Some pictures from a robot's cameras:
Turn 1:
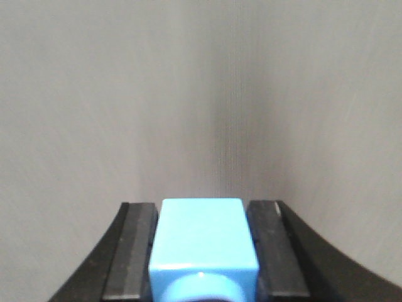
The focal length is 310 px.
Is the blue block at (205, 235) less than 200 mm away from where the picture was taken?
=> Yes.
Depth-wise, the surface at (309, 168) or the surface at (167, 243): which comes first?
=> The surface at (167, 243).
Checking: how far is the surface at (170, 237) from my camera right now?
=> 88 mm.
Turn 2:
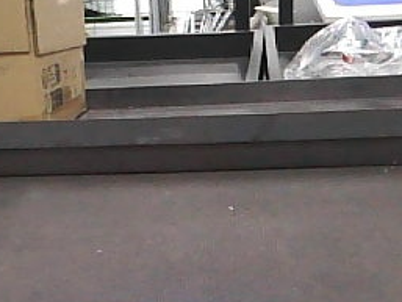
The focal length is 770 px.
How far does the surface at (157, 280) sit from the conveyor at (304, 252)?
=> 149 mm.
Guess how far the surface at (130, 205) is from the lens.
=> 893 mm.
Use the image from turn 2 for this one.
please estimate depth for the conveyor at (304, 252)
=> 765 mm.
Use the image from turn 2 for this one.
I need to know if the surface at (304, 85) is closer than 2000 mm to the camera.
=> Yes.
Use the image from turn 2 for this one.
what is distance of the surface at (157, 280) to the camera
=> 732 mm.
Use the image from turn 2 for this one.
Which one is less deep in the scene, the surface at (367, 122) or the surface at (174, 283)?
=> The surface at (174, 283).
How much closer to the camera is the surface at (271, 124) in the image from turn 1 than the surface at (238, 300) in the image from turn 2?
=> 399 mm.
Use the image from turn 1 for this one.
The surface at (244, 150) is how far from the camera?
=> 284 mm.
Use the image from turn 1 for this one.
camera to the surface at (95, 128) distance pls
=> 305 mm.
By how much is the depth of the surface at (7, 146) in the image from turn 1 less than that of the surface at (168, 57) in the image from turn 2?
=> 1545 mm.
